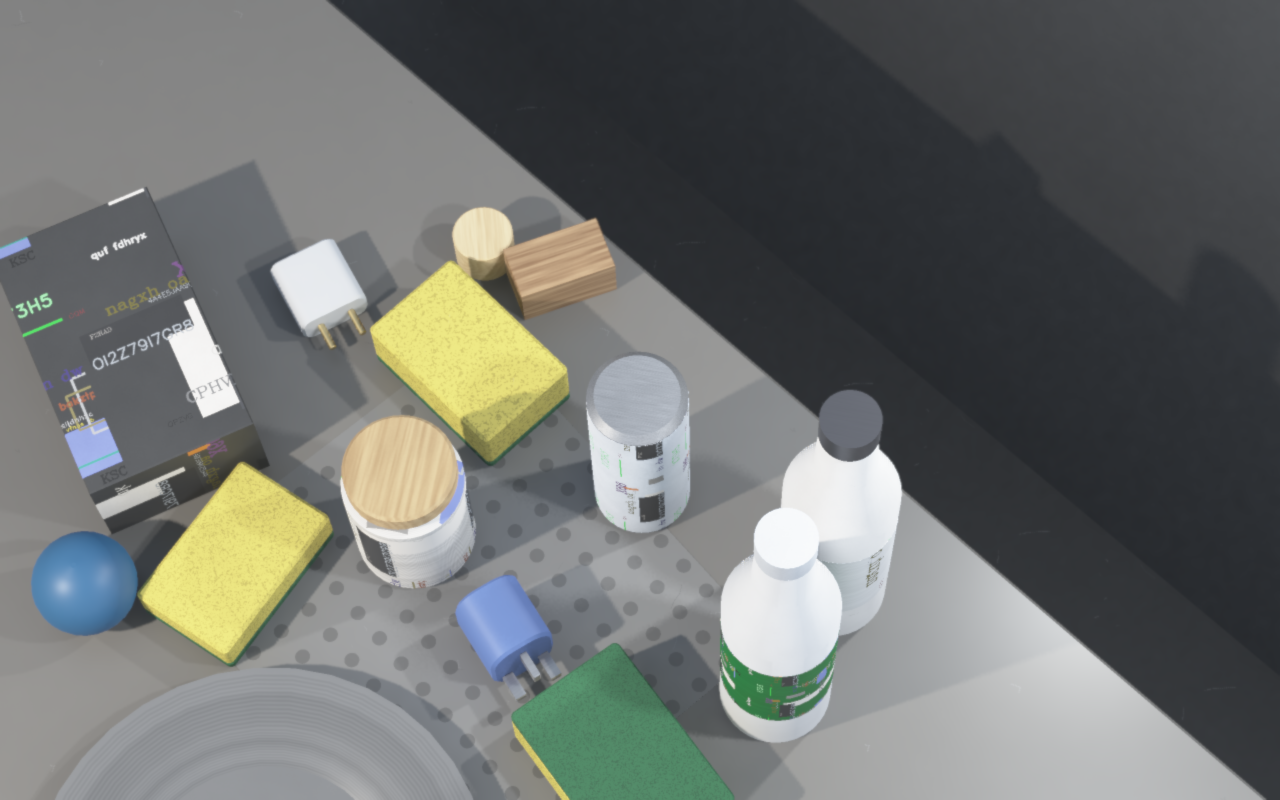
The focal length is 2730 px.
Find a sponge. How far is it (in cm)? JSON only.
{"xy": [236, 564], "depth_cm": 148.8}
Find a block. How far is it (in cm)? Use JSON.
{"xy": [560, 269], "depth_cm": 155.0}
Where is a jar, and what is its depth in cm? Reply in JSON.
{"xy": [408, 501], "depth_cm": 141.9}
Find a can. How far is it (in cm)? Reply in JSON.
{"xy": [639, 441], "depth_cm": 139.8}
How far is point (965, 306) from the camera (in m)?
2.111
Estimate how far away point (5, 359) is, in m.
1.570
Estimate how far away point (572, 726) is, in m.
1.440
